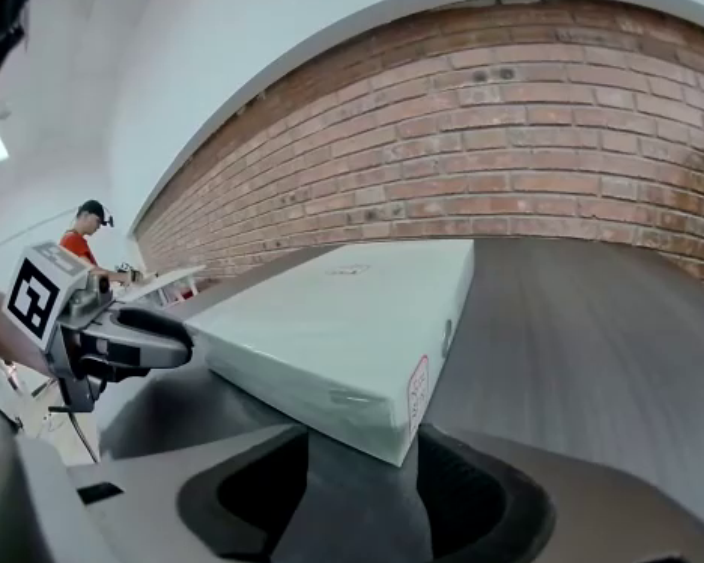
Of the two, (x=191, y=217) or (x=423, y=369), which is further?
(x=191, y=217)

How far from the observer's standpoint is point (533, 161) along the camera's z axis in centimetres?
46.2

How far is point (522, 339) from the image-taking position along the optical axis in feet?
0.609

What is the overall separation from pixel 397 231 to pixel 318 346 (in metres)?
0.674

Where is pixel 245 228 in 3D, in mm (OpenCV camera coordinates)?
(-564, -293, 1165)

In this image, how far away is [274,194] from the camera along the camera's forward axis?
973 millimetres

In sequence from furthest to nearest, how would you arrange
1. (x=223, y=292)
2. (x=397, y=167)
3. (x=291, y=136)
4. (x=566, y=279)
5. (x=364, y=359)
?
1. (x=291, y=136)
2. (x=397, y=167)
3. (x=223, y=292)
4. (x=566, y=279)
5. (x=364, y=359)

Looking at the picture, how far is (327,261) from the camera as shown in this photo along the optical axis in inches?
10.49

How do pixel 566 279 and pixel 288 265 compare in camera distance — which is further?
pixel 288 265

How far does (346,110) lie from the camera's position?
0.677 m

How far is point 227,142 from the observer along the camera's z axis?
3.341 ft

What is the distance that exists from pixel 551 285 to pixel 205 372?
48.7cm

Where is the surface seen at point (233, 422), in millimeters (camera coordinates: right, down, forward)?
(-103, 116, 160)

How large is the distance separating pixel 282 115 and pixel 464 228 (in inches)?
31.86

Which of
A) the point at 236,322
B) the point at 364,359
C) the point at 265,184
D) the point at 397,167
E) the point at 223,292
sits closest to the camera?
the point at 364,359

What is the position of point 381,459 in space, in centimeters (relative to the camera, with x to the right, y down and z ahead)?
(1.7, 11.0, 11.5)

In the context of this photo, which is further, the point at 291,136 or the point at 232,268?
the point at 232,268

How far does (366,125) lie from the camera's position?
66.6 centimetres

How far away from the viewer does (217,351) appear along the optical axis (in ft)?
0.505

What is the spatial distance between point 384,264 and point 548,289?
9.97 inches

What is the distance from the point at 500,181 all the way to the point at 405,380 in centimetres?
65.2

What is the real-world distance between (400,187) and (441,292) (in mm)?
623

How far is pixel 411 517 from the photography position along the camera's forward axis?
7.7 cm
